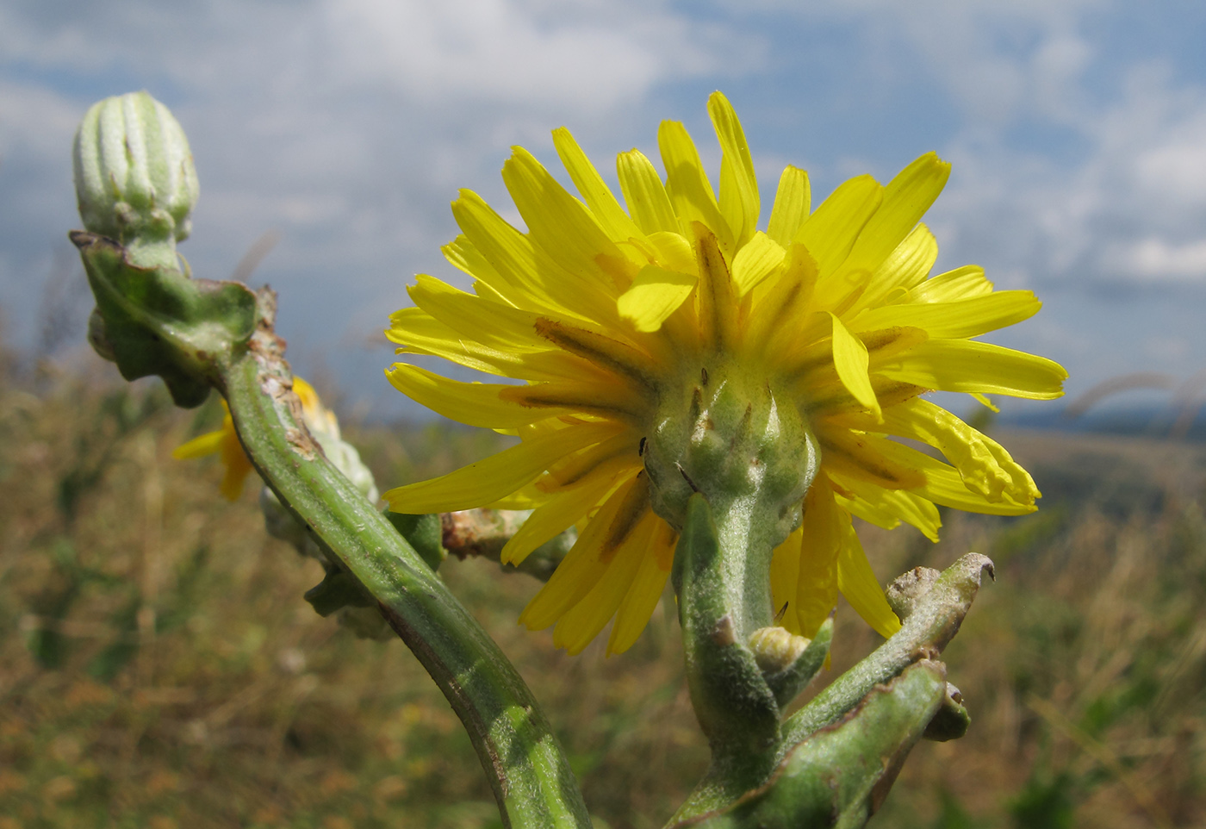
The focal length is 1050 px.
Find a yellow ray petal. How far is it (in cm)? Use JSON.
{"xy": [494, 472], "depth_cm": 5.0}
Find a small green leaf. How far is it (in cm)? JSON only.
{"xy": [165, 320], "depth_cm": 5.3}
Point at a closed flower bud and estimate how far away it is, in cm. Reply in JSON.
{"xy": [134, 171], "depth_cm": 5.8}
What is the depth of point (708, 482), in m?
0.044
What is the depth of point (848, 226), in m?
0.048
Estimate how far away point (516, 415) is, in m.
0.052
